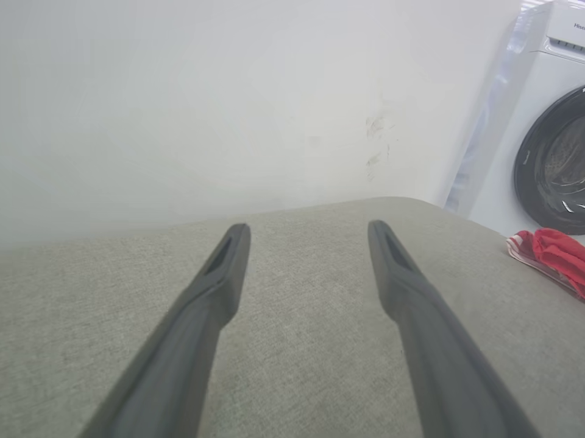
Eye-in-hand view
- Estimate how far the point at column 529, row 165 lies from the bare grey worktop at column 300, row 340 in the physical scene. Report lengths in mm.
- 1030 mm.
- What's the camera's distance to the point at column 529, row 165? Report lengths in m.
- 0.862 m.
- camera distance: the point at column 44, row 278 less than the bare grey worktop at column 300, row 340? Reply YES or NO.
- NO.
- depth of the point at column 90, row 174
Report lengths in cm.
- 41.7 cm.
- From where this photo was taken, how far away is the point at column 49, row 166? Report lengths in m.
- 0.389 m.
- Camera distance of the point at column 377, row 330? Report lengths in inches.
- 8.5 in.
